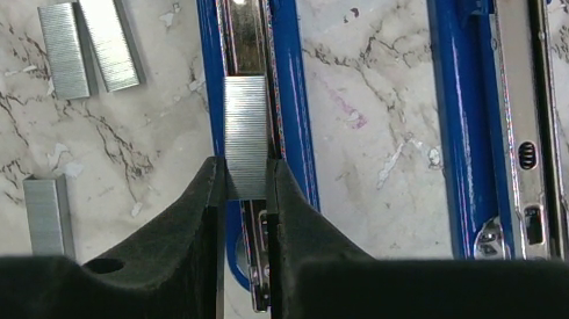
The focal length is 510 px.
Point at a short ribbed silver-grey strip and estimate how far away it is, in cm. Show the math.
Position in the image: (101, 6)
Opposite edges: (92, 44), (128, 33)
Size in pixels = sqrt((128 - 92)**2 + (44 - 33)**2) = 38 px
Actual size ~ 1.3 cm
Depth = focal length * actual size / size in pixels = 510 * 1.3 / 38 = 17.4 cm
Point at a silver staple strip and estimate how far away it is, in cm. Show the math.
Position in the image: (47, 197)
Opposite edges: (28, 220), (68, 215)
Size in pixels = sqrt((68 - 28)**2 + (220 - 215)**2) = 40 px
Actual size ~ 1.4 cm
Depth = focal length * actual size / size in pixels = 510 * 1.4 / 40 = 17.9 cm
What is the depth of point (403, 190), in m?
0.188
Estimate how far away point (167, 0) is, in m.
0.176
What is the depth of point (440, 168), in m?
0.186
